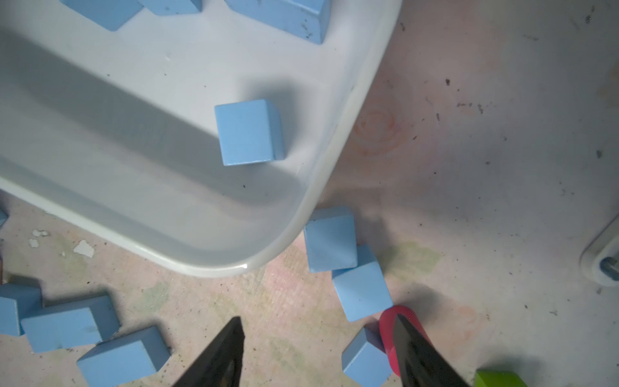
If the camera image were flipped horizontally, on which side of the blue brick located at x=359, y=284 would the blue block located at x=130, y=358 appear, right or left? right
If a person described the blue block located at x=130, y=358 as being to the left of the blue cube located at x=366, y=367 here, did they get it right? yes
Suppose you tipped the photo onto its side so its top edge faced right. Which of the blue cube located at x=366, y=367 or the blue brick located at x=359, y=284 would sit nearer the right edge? the blue brick
